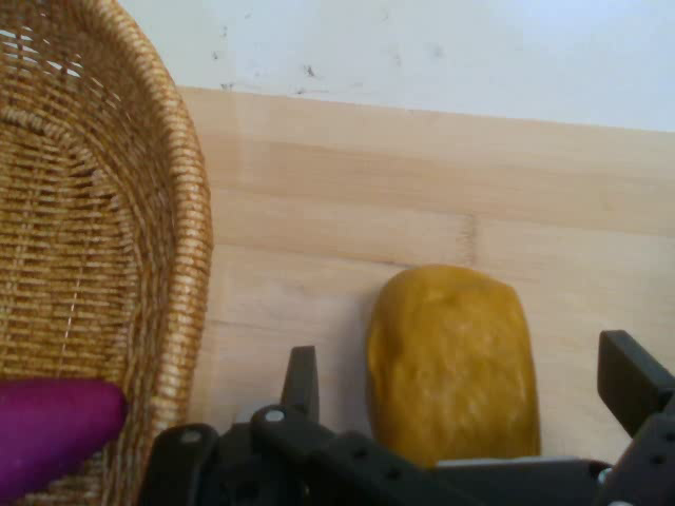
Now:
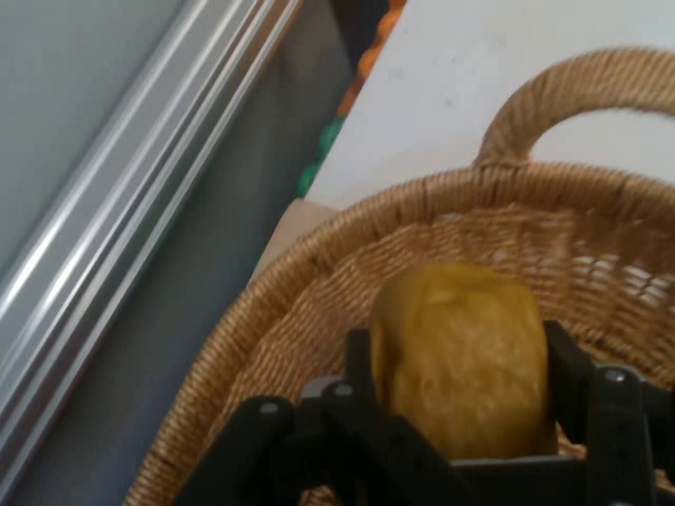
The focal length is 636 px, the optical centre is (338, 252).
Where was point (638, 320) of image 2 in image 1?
[15, 82]
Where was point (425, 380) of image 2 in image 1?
moved
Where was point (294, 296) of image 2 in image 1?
out of view
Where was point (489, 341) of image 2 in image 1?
moved
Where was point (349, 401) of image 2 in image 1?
on the gripper
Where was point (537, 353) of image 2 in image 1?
moved
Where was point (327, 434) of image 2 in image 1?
on the gripper
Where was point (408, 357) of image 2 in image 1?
moved
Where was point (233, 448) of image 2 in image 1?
on the gripper
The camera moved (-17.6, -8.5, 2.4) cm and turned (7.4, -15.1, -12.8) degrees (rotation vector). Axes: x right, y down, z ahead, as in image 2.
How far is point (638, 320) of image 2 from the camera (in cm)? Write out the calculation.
Same point in image 1: (15, 82)
Lens distortion: small
Without the rotation = (15, 82) rotated by (-7.4, 15.1, 12.8) degrees = (241, 135)
Parallax in x = 241 − 638 = -397 px
Pixels from centre = 241 − 338 = -97 px
Depth = (focal length × move right − pixels from centre × move ahead) / parallax = (636 × (-17.6) − (-97) × 2.4) / (-397) = (-11193.6 − (-232.8)) / (-397) = -10960.8 / (-397) = 27.6 cm
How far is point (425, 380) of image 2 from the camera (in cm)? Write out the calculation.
Same point in image 1: it moved, so can't triangulate
Estimated depth ≈ 15.3 cm
